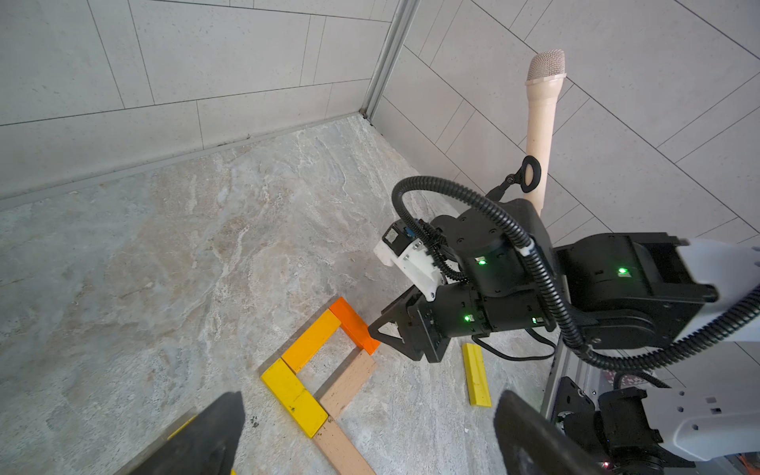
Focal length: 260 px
Along the tool's pointing axis, how far past the tip is the yellow block seen at (281, 380)?
Answer: About 15.9 cm
How far left or right of the fingertips is the yellow block seen at (281, 380)?
Answer: Left by 10.6 cm
